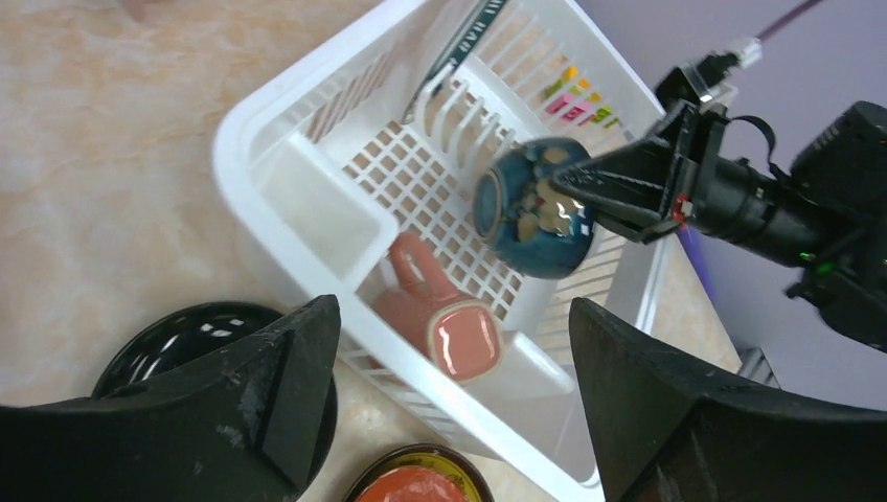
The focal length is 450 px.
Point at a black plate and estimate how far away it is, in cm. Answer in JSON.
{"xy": [204, 326], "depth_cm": 30.6}
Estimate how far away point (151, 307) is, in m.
0.306
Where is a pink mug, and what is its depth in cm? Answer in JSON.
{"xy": [435, 314], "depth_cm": 26.7}
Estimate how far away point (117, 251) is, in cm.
30.6
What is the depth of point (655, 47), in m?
0.716
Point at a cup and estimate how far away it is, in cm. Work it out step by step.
Location: (533, 225)
Edges: (533, 140), (533, 276)
Size in the image = 276 - 140 = 136 px
True size ~ 11.0 cm
Distance = focal length * true size / size in the image = 450 * 11.0 / 136 = 36.4 cm
